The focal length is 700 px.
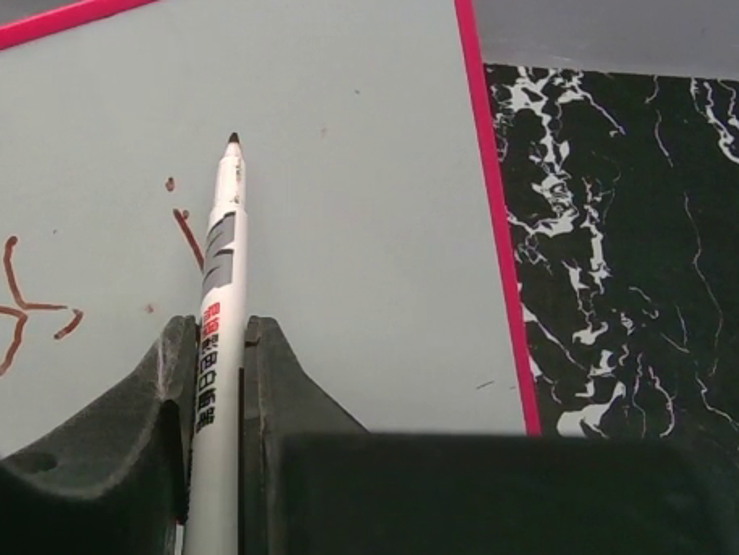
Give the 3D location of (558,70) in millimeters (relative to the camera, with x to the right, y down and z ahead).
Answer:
(139, -156, 546)

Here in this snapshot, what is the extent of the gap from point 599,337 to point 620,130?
0.169 metres

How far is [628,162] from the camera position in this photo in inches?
19.73

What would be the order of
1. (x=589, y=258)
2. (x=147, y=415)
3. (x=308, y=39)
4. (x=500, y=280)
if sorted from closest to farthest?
(x=147, y=415), (x=308, y=39), (x=500, y=280), (x=589, y=258)

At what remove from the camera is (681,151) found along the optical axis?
51.1 cm

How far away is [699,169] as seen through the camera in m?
0.502

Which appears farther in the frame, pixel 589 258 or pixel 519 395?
pixel 589 258

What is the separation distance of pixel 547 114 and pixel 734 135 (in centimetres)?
12.6

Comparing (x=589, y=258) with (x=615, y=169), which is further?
(x=615, y=169)

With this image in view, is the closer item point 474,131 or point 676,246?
point 474,131

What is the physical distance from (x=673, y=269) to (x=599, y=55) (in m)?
0.185

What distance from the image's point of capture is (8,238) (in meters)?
0.190

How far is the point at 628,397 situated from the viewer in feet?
1.343

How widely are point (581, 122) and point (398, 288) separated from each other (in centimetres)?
32.2

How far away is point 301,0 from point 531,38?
1.231 ft

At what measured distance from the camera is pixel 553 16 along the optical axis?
52.4 cm

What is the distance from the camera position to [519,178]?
486 mm

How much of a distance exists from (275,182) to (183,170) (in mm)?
30

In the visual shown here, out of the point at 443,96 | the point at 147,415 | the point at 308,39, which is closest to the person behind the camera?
the point at 147,415

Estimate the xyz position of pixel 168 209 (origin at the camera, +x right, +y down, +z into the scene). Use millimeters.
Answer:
(-61, -21, 207)

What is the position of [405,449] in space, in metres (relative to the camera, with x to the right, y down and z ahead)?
(0.002, 0.009, 0.036)

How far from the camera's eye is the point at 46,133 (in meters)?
0.185

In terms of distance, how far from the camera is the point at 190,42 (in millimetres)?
195
